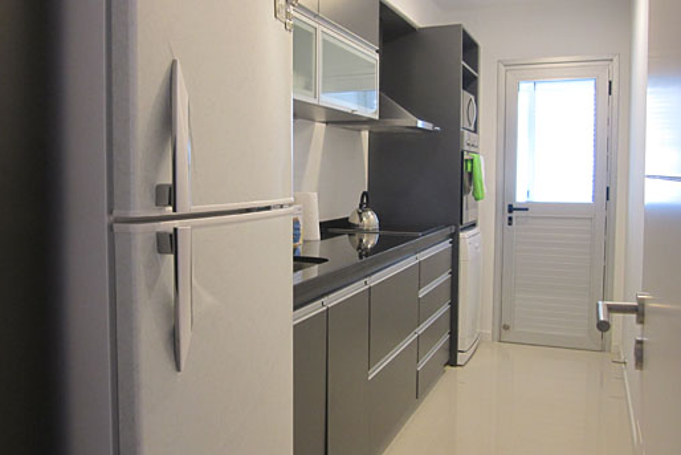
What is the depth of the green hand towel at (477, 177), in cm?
442.8
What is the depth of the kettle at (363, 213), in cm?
368.8
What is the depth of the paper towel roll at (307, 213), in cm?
299.8
